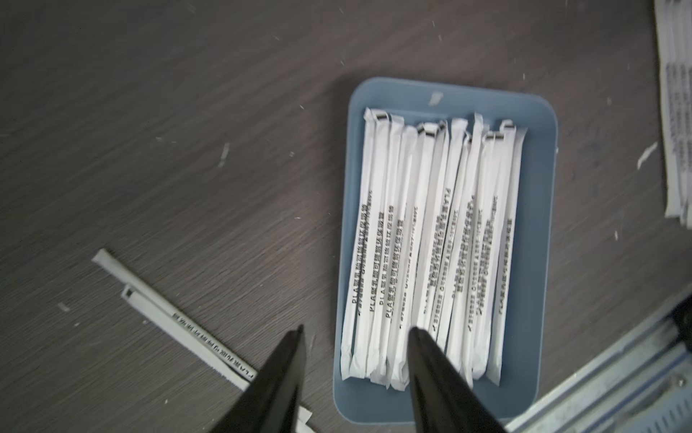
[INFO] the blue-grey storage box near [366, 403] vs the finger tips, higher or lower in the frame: Lower.
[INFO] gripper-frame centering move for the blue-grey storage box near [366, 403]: Right 1.4cm / down 14.8cm.
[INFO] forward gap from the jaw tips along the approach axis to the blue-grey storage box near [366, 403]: 5.5cm.
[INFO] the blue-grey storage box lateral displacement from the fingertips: Right 1.4cm.
